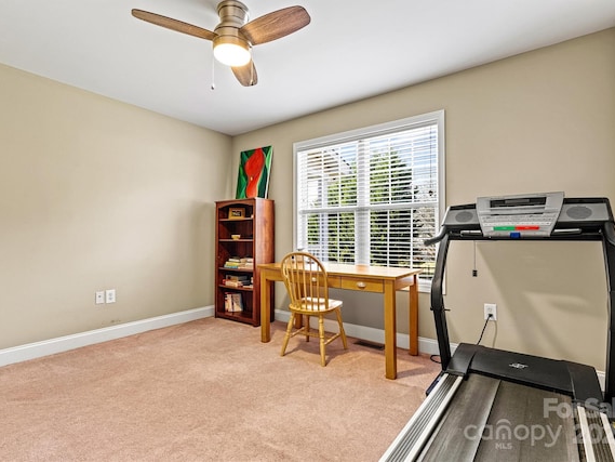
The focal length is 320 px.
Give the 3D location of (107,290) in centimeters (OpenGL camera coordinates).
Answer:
(-201, -60, -326)

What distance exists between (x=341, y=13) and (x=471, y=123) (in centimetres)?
139

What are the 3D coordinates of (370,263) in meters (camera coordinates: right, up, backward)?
(0.64, -0.33, -3.29)

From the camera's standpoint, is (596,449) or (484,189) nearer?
(596,449)

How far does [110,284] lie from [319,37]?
2989 millimetres

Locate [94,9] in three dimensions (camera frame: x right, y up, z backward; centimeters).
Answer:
(-131, 137, -200)

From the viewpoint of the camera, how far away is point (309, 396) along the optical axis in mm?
2078

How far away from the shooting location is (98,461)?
4.90ft

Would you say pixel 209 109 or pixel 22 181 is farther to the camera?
pixel 209 109

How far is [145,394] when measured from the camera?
2115mm

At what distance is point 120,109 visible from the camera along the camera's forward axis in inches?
133

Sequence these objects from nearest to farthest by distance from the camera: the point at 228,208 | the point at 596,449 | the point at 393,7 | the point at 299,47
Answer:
1. the point at 596,449
2. the point at 393,7
3. the point at 299,47
4. the point at 228,208

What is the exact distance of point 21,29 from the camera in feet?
7.23

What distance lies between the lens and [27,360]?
2697 mm

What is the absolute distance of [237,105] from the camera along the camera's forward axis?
3.45m

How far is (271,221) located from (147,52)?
213 centimetres

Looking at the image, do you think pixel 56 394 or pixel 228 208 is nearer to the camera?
pixel 56 394

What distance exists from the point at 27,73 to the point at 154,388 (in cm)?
282

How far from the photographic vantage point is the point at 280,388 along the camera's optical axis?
2.18m

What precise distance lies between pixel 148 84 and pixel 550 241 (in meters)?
3.59

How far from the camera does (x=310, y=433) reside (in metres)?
1.70

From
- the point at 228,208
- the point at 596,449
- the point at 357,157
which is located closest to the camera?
the point at 596,449

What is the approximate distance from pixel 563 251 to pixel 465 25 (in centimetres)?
169
